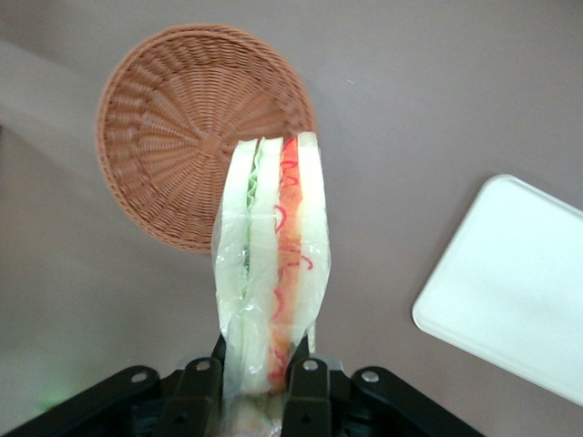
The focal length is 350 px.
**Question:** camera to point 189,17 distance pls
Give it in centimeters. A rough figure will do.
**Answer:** approximately 48 centimeters

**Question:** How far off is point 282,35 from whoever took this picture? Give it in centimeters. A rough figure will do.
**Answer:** approximately 48 centimeters

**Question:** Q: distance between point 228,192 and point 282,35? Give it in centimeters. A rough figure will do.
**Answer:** approximately 41 centimeters

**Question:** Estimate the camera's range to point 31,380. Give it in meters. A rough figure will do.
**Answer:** approximately 0.59 meters

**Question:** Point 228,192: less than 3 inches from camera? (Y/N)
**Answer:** N

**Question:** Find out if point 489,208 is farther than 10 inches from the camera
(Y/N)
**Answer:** Y

